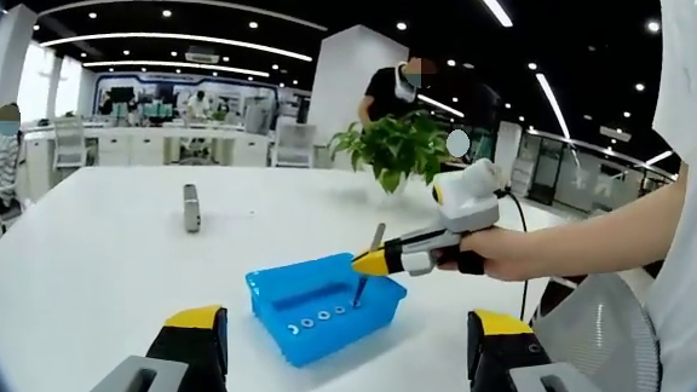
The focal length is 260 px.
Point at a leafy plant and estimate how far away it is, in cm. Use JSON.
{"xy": [404, 145], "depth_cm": 75.2}
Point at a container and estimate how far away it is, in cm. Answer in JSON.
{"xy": [303, 301], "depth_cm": 31.6}
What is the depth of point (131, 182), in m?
0.60
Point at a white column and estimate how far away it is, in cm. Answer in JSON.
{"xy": [353, 53], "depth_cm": 297.3}
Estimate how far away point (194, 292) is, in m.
0.28
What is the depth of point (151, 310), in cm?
21.6
